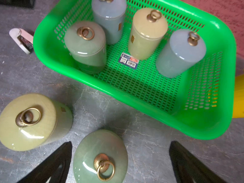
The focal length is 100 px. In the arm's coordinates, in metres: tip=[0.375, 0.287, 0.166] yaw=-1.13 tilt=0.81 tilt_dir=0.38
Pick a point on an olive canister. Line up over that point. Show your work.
Olive canister: pixel (27, 122)
Spot straight below the gripper: (116, 140)
Gap right in the picture ≈ -0.126 m
Gap up in the picture ≈ 0.023 m
Picture right, in the arm's axes = (cos(yaw), sin(yaw)) = (cos(-1.13), sin(-1.13)) = (0.427, -0.904)
Picture up, in the arm's axes = (-sin(yaw), cos(yaw)) = (0.904, 0.427)
Move = gap right × picture right + gap up × picture up = -0.126 × (0.427, -0.904) + 0.023 × (0.904, 0.427) = (-0.033, 0.124) m
Target = tip + move = (0.375, 0.287) + (-0.033, 0.124) = (0.342, 0.411) m
Length of the move = √((-0.033)² + 0.124²) = 0.128 m
Lined up to begin with (within 0.02 m)? 0.128 ≥ 0.02, so no
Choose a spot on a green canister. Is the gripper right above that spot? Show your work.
Green canister: pixel (101, 157)
Spot straight below the gripper: (116, 140)
Gap right in the picture ≈ -0.021 m
Gap up in the picture ≈ -0.018 m
Picture right, in the arm's axes = (cos(yaw), sin(yaw)) = (cos(-1.13), sin(-1.13)) = (0.427, -0.904)
Picture up, in the arm's axes = (-sin(yaw), cos(yaw)) = (0.904, 0.427)
Move = gap right × picture right + gap up × picture up = -0.021 × (0.427, -0.904) + (-0.018) × (0.904, 0.427) = (-0.025, 0.011) m
Target = tip + move = (0.375, 0.287) + (-0.025, 0.011) = (0.350, 0.298) m
Length of the move = √((-0.025)² + 0.011²) = 0.027 m
Lined up (within 0.02 m)? 0.027 ≥ 0.02, so no
